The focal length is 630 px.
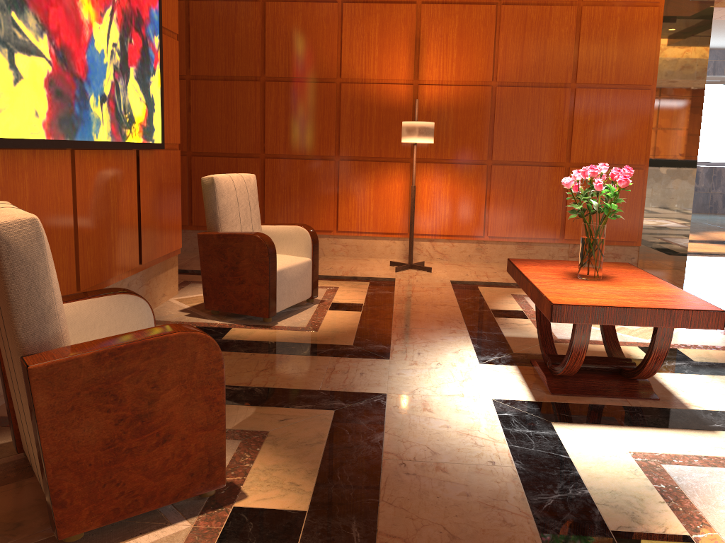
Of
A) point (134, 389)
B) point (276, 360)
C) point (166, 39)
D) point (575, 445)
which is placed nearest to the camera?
point (134, 389)

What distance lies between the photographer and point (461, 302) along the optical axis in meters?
4.93

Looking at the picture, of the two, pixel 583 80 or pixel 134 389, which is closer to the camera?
pixel 134 389

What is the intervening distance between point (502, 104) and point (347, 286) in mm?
2622

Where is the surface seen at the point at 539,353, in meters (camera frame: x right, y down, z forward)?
(1.05, 0.64, 3.70)

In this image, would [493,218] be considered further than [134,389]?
Yes

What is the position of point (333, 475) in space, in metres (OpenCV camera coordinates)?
(-0.11, 0.83, 2.26)

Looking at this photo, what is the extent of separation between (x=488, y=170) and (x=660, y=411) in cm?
399

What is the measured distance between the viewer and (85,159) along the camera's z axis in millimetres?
3355

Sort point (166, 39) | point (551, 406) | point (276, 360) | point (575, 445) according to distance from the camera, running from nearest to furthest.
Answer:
point (575, 445) → point (551, 406) → point (276, 360) → point (166, 39)

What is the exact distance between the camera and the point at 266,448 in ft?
8.02

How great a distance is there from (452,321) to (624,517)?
236 cm

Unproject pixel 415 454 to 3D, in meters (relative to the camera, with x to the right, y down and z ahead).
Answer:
(0.20, 0.81, 2.43)

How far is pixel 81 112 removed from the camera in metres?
3.18

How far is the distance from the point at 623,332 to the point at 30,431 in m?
3.58

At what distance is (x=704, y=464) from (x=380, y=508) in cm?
131

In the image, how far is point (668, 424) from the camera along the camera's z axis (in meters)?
2.77

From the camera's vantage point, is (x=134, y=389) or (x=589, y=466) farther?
(x=589, y=466)

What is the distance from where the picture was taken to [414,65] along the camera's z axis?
255 inches

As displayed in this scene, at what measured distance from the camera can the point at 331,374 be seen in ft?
10.7

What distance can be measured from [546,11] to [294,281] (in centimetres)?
396

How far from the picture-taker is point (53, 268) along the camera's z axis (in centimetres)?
180

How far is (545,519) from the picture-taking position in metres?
2.02
